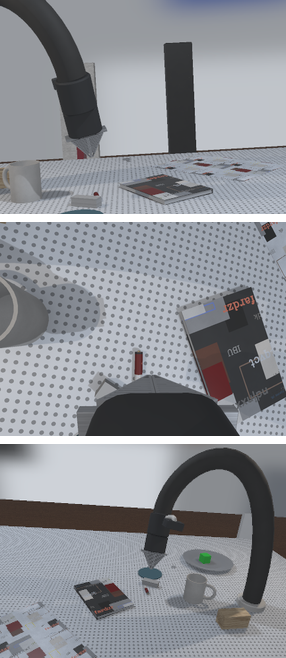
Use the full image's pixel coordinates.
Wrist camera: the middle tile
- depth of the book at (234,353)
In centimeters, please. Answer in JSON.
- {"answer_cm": 26.1}
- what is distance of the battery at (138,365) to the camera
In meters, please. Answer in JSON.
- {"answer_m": 0.229}
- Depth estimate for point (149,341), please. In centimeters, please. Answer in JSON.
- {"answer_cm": 24.5}
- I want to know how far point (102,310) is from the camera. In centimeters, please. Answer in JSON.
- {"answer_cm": 23.3}
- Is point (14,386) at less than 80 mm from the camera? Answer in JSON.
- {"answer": false}
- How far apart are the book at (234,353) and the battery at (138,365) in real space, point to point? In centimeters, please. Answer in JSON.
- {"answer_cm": 14.6}
